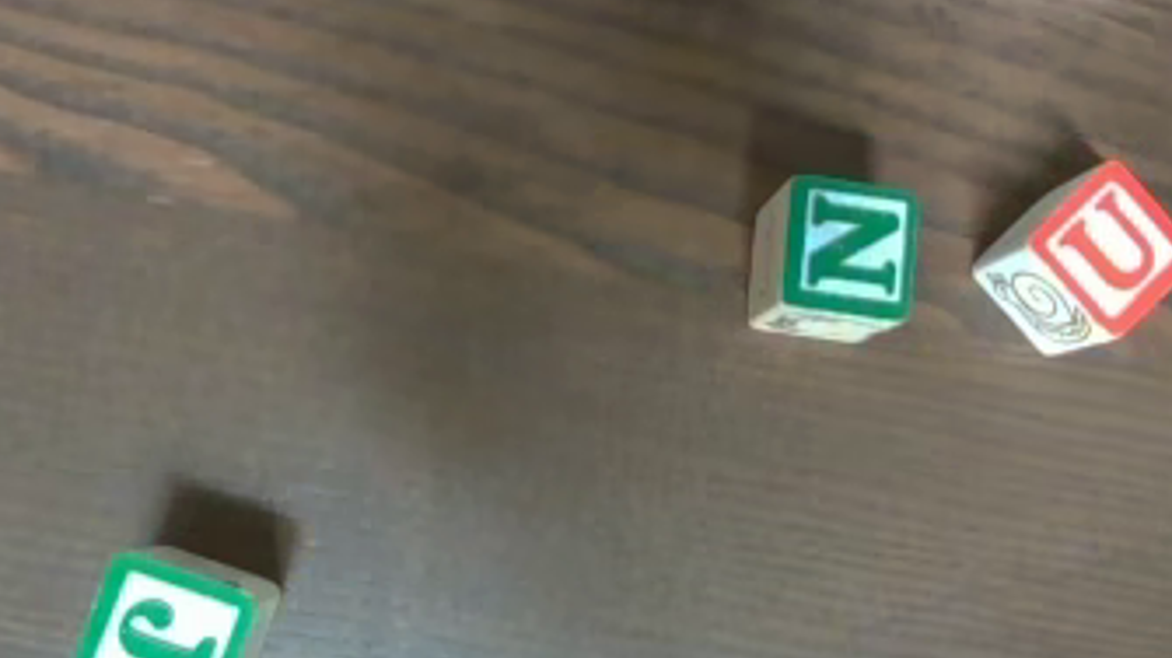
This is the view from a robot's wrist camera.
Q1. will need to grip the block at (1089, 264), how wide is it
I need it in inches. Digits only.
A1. 1.5

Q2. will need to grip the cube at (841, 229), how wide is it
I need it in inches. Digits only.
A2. 1.4

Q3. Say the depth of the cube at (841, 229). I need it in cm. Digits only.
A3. 24.4

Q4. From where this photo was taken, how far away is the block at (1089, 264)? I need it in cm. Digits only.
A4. 25.0

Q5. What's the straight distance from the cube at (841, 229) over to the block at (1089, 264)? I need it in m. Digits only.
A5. 0.057

